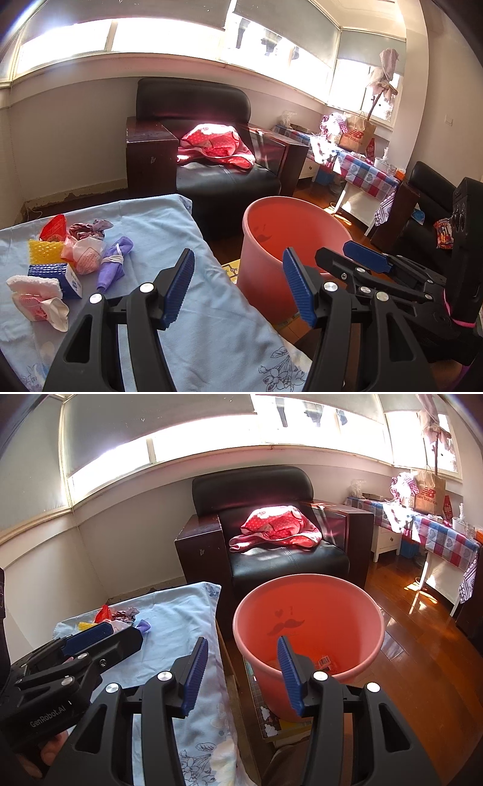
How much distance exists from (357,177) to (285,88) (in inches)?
41.97

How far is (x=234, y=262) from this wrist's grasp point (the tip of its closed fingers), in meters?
0.417

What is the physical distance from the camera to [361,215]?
1311 mm

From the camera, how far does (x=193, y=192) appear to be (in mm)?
715

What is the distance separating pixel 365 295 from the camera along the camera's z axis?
0.241ft

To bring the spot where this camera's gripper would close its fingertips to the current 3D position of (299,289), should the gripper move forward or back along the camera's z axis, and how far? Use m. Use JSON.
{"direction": "back", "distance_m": 0.046}

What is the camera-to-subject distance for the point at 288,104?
5.582 ft

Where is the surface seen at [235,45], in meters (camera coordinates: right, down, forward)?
(-0.039, -1.302, 1.106)

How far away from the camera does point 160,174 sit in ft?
1.973

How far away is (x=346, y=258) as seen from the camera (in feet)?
0.420

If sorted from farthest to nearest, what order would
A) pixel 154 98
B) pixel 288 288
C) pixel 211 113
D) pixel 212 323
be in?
pixel 211 113 > pixel 154 98 > pixel 288 288 > pixel 212 323

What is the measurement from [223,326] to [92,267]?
0.644 ft

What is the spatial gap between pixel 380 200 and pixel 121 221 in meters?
1.521

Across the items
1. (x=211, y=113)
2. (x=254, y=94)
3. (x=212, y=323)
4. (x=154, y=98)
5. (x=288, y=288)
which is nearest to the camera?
(x=212, y=323)

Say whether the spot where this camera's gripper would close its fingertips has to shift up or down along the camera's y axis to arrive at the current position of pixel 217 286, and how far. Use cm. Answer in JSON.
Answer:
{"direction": "down", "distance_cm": 7.4}

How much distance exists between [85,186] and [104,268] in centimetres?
126.1

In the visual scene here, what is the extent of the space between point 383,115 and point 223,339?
2325 millimetres

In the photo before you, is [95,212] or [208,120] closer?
[95,212]

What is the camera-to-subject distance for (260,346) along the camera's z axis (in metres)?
0.165

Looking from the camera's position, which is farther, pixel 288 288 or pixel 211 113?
pixel 211 113

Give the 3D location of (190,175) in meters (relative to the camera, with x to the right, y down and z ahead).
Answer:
(-0.211, -0.125, 0.766)

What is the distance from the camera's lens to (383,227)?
1.091m

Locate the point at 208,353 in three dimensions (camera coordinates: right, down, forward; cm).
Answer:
(-3.5, 16.4, 15.4)

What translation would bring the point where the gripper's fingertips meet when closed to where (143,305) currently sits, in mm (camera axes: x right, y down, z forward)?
(-39, 6, -70)

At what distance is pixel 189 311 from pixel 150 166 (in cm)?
51.2

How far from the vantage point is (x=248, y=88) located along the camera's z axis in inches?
52.07
